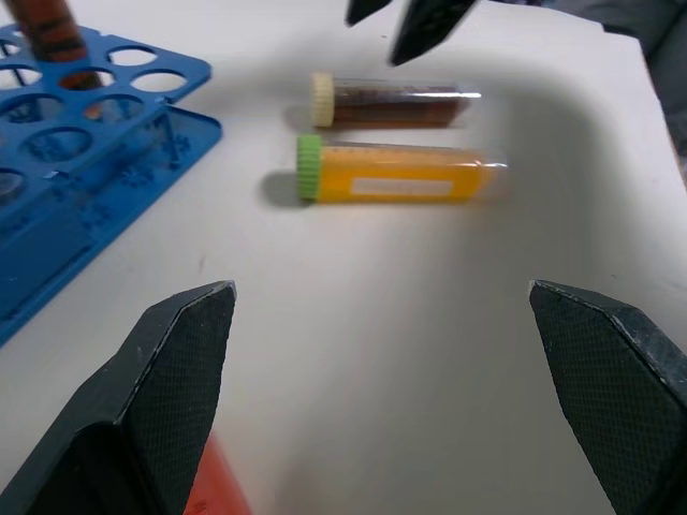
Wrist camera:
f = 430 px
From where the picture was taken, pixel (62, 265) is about 19.0 centimetres away.
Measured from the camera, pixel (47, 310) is 18.2 centimetres away.
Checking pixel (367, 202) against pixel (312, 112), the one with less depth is pixel (367, 202).
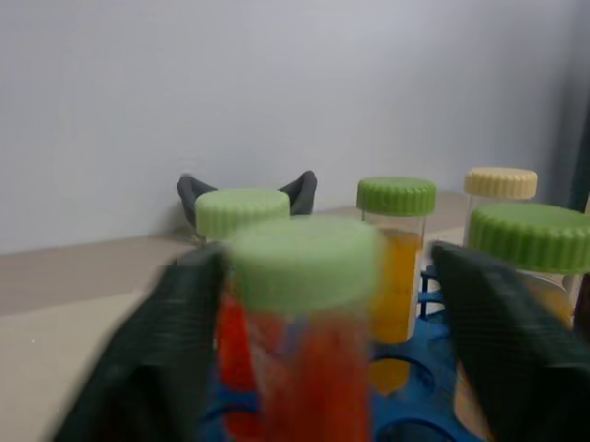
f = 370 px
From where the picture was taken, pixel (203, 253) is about 9.0 centimetres away.
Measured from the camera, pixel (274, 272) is 8.4 centimetres away.
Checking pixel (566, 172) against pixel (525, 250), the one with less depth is pixel (525, 250).
